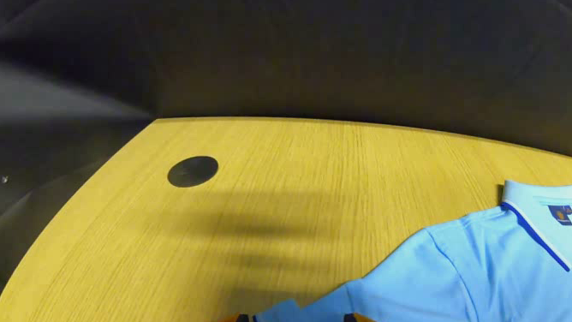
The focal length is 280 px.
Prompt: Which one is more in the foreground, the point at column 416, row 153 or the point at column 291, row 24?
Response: point at column 291, row 24

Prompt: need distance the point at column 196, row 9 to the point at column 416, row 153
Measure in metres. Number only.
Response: 0.28

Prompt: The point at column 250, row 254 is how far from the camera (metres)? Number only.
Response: 0.18

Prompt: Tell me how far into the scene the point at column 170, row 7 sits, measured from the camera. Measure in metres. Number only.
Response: 0.21

